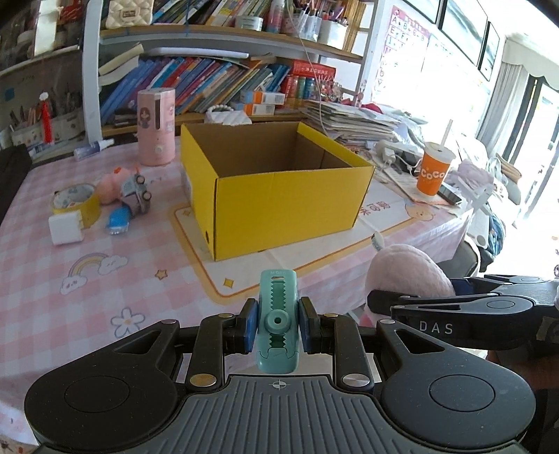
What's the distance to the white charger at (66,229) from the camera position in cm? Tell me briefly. About 28.1 cm.
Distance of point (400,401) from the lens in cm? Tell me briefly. It's roughly 4.9 cm from the lens.
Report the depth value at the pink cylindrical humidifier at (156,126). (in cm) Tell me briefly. The pink cylindrical humidifier at (156,126) sits about 44.8 cm away.
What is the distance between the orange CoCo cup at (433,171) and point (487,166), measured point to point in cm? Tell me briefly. Close to 290.8 cm.
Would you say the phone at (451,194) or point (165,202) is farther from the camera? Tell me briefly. That's the phone at (451,194).
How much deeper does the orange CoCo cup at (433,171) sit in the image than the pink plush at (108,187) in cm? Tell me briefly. Something like 19.0 cm.
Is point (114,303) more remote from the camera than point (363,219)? No.
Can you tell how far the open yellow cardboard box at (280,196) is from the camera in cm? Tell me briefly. Around 30.8 cm.
